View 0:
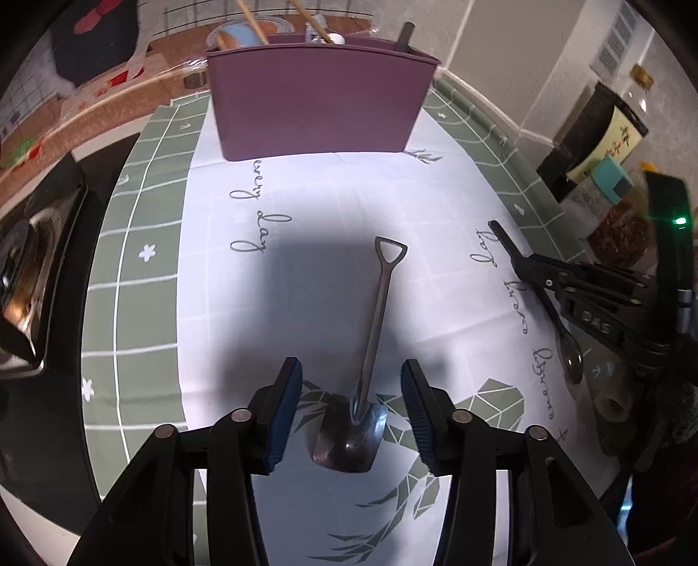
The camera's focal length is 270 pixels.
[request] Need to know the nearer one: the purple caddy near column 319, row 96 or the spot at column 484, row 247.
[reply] Closer: the purple caddy near column 319, row 96
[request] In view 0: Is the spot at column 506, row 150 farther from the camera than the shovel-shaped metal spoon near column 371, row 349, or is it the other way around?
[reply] The spot at column 506, row 150 sits farther back.
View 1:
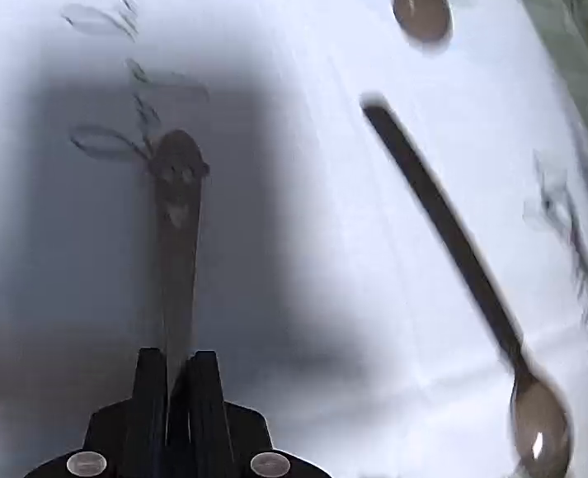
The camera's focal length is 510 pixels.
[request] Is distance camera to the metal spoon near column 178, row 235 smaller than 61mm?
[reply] No.
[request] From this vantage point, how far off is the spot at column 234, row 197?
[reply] The depth is 152mm.
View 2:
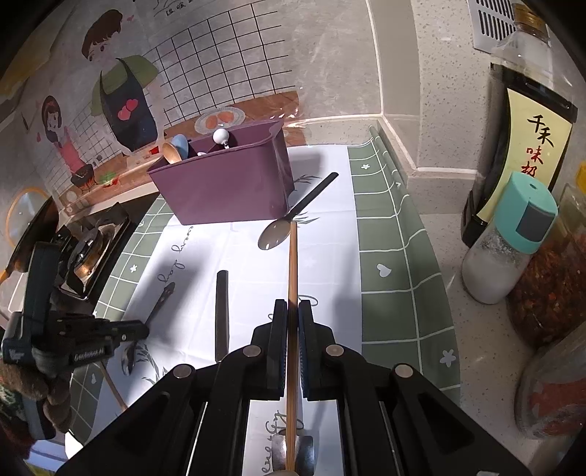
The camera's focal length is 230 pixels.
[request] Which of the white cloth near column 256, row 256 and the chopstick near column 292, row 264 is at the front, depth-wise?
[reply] The chopstick is closer.
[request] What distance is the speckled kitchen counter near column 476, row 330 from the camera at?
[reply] Looks like 142mm.
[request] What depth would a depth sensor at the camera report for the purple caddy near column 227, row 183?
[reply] 250mm, roughly.
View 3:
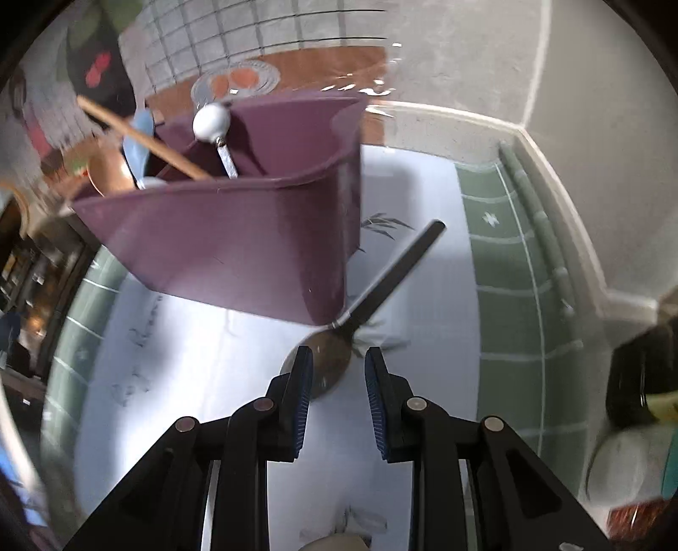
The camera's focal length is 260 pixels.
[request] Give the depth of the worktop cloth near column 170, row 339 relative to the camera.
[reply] Roughly 158mm.
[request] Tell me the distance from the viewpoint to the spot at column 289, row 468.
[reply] Maybe 115mm.
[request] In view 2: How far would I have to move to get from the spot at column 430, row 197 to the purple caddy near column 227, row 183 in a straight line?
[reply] About 239mm, straight-line.
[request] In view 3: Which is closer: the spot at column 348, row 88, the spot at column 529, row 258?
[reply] The spot at column 529, row 258, I think.
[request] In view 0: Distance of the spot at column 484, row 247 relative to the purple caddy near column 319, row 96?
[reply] That's roughly 183mm.
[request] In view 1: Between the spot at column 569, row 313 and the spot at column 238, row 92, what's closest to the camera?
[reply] The spot at column 238, row 92.
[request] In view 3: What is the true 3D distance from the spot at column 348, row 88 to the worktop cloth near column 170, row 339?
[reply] Roughly 265mm.
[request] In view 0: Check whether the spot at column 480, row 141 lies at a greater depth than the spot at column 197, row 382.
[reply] Yes.
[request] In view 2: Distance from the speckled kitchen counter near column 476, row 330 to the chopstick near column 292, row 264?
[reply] 178mm or so.
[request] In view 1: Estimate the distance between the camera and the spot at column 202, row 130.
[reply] That's 156mm.
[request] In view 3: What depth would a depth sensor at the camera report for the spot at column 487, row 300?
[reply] The depth is 153mm.
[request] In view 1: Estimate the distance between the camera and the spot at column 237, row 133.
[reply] The depth is 161mm.
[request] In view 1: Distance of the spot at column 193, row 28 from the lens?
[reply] The spot at column 193, row 28 sits about 169mm away.
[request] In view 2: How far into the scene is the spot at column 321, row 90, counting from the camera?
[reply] Looks like 321mm.
